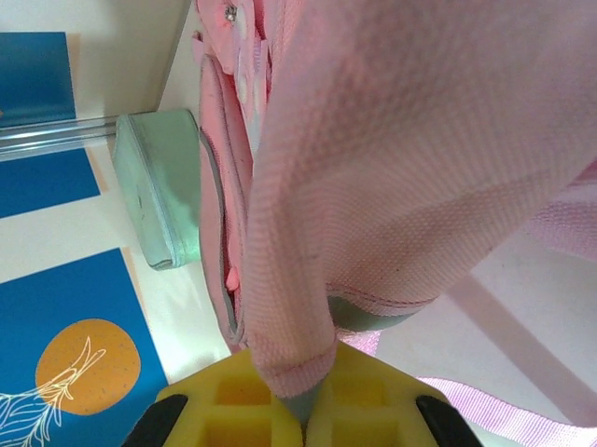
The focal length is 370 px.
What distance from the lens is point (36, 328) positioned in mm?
618

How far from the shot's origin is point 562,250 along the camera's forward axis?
6.70 inches

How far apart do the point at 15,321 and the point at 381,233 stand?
73.6 cm

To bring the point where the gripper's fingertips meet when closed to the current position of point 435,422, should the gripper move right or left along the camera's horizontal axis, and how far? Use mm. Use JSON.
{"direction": "right", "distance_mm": 20}

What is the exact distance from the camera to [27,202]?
2.117 feet

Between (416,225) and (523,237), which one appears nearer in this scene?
(416,225)

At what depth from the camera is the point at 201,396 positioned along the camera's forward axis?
63mm

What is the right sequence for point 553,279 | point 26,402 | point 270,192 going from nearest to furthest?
1. point 270,192
2. point 553,279
3. point 26,402

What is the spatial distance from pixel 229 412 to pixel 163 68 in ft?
2.181

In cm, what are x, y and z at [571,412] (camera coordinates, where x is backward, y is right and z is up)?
(-19.2, 14.5, -10.0)

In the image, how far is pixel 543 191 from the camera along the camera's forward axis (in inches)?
3.14

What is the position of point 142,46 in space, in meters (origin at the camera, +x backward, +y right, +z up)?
(-0.543, -0.231, 0.266)

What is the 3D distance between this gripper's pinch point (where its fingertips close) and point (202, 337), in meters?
0.703

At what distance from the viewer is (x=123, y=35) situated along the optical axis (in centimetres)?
50.7

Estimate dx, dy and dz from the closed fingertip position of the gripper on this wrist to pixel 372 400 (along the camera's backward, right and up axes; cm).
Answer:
(2.4, 1.3, -0.1)

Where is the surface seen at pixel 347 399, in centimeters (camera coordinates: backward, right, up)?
(-7.0, 1.0, -3.4)

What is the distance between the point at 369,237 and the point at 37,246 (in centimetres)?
73.5

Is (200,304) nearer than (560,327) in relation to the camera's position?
No

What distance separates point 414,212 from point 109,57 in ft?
1.990

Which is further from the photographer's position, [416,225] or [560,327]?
[560,327]

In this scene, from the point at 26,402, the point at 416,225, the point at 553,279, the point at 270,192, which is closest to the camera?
the point at 270,192

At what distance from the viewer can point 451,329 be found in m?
0.239

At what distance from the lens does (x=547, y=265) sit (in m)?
0.181

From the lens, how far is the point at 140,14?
1.569 feet

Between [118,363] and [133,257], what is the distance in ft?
0.643

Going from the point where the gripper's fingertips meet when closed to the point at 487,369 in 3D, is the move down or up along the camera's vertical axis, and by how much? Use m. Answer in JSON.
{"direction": "down", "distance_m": 0.058}

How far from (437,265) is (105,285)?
714 mm
